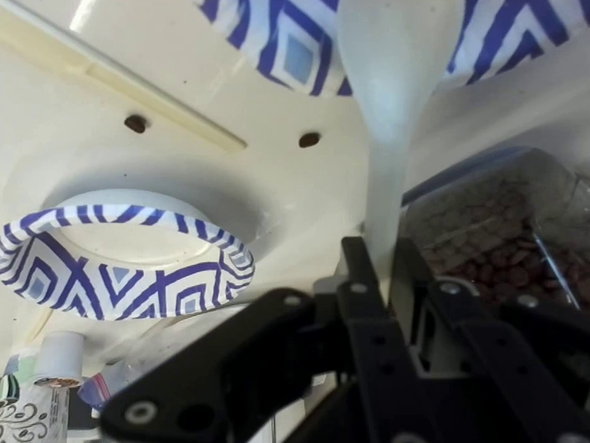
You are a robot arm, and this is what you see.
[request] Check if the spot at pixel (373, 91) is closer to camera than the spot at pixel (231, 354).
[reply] No.
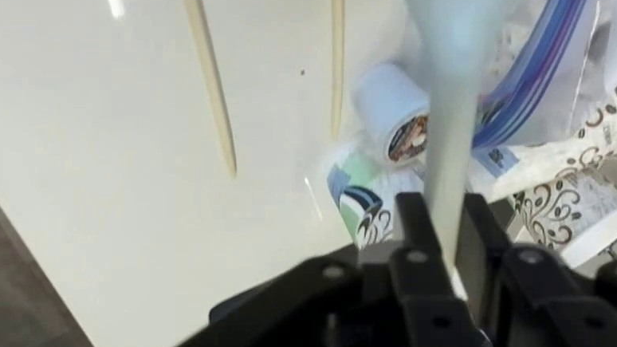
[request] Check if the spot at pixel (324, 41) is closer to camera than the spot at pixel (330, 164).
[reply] Yes.
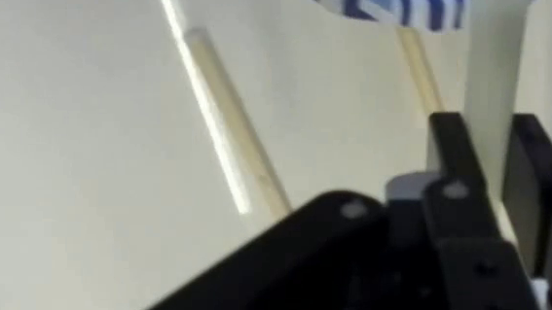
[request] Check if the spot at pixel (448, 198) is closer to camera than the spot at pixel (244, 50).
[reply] Yes.
